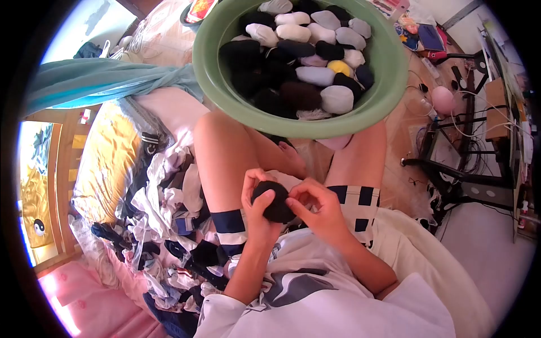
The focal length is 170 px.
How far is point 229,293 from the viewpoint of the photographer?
1.019 ft

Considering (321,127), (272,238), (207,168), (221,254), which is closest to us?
(321,127)

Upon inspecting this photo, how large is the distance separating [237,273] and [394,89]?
0.481 m

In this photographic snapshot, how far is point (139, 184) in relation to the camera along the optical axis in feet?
1.404

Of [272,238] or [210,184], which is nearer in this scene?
[272,238]

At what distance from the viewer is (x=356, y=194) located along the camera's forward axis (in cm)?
38.6

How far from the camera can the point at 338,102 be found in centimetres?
31.9

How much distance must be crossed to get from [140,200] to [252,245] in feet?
1.401

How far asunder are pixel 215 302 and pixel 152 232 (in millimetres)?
435

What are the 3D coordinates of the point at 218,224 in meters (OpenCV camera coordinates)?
(-0.154, 0.122, 0.396)

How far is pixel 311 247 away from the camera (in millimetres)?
360

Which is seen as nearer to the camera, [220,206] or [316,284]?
[316,284]

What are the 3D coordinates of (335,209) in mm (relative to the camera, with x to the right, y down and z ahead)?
(87, 55, 268)

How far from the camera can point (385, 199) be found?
897 mm

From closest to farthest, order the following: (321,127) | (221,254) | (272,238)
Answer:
(321,127)
(272,238)
(221,254)

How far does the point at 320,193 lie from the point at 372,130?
0.891 feet

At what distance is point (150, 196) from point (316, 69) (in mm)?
561

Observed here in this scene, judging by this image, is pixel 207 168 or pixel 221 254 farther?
pixel 221 254

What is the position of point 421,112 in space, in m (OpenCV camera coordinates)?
(0.916, -0.411, 0.797)

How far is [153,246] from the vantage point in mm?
509

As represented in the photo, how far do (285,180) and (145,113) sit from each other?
575mm

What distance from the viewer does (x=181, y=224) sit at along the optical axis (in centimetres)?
44.2

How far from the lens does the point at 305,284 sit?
0.901 ft
